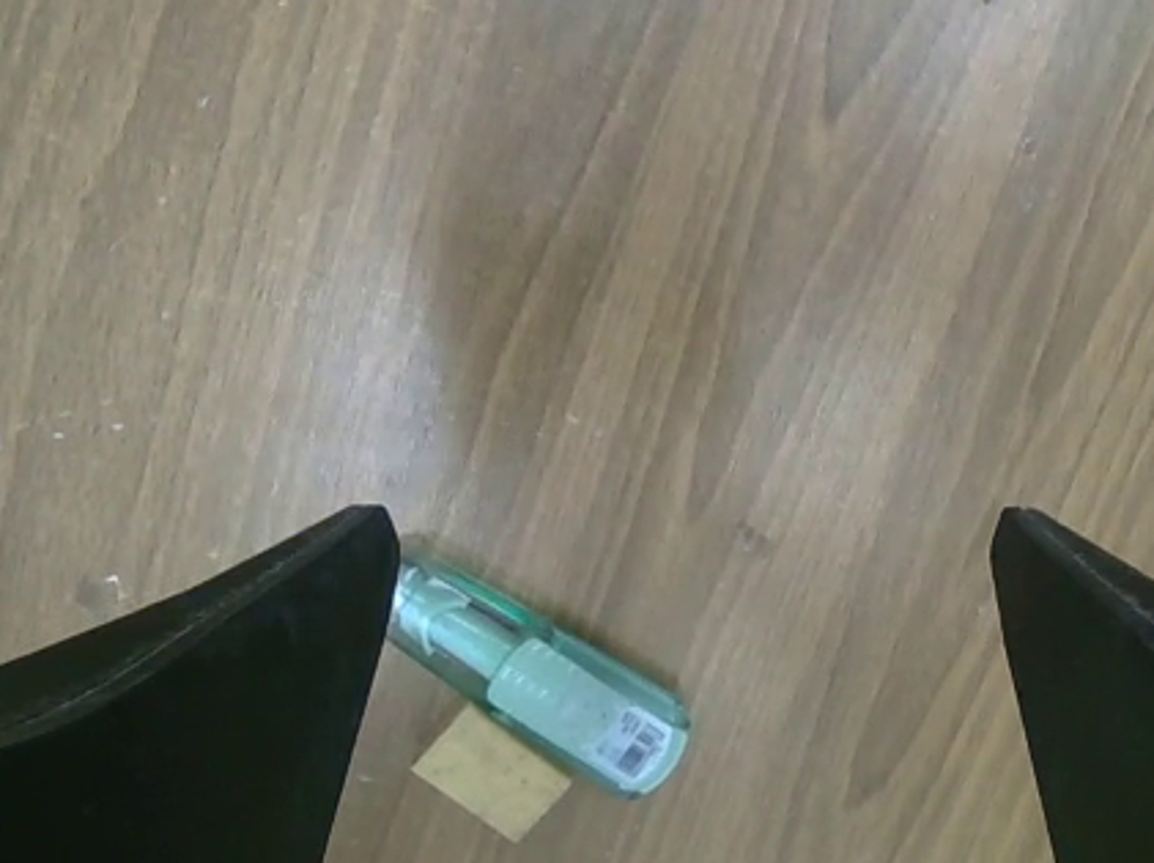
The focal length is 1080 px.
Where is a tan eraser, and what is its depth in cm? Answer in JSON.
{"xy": [475, 760], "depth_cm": 25.3}
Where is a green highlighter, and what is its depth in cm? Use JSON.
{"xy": [549, 686], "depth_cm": 25.0}
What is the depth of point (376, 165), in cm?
23.4
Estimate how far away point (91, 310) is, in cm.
23.2
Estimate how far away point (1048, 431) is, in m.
0.268
